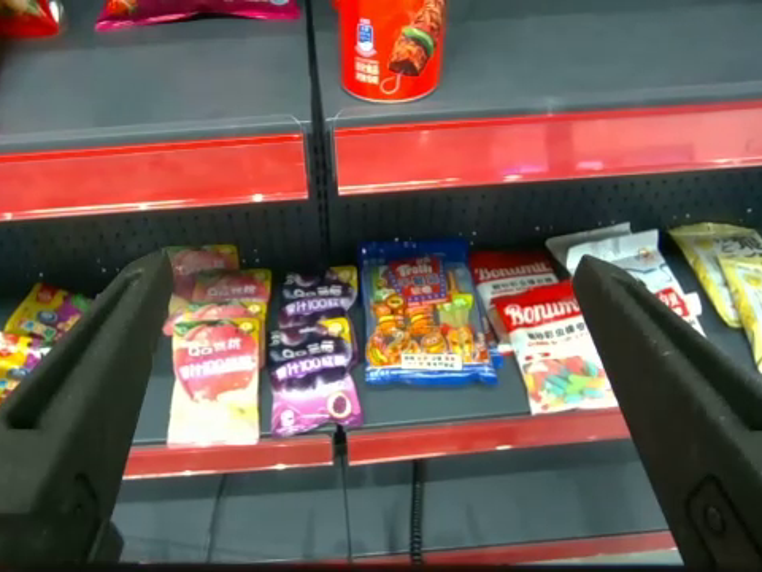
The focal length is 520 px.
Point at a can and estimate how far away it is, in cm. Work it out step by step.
Location: (392, 29)
Edge pixels: (340, 51), (442, 51)
Span in the image = 442 - 340 = 102 px
Physical span ≈ 6.2 cm
Depth = focal length · physical span / span in the image = 520 · 6.2 / 102 = 31.6 cm
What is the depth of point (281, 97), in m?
0.325
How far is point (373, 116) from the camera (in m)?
0.305
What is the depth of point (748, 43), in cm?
34.9
